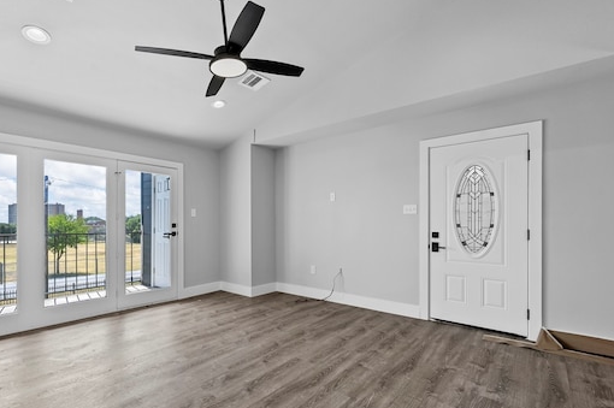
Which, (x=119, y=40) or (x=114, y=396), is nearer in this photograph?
(x=114, y=396)

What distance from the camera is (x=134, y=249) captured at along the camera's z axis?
4425 mm

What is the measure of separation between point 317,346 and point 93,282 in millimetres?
3040

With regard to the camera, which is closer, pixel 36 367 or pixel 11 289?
pixel 36 367

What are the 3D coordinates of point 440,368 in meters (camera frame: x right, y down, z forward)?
(1.08, 1.37, 2.74)

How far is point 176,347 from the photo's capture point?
302cm

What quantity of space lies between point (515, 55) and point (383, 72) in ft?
4.24

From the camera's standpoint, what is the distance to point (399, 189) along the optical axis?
173 inches

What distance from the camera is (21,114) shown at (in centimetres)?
343

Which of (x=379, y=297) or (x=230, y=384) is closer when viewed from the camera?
(x=230, y=384)

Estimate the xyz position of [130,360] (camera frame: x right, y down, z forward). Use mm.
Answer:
(-1565, 1386, 2685)

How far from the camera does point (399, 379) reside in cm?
252

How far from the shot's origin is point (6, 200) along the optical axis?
3.29 meters

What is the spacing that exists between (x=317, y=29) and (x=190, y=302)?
3989 mm

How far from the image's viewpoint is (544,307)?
11.4 feet

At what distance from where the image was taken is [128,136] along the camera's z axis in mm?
4467

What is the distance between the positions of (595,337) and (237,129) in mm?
4868

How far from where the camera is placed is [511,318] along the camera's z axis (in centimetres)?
360

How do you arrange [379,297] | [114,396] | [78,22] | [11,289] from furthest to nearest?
[379,297], [11,289], [78,22], [114,396]

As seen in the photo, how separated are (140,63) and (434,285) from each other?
13.6ft

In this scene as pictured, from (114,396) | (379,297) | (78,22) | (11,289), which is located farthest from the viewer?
(379,297)

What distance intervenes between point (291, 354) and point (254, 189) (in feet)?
9.77

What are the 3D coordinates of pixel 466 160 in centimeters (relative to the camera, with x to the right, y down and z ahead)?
(180, -48, 395)
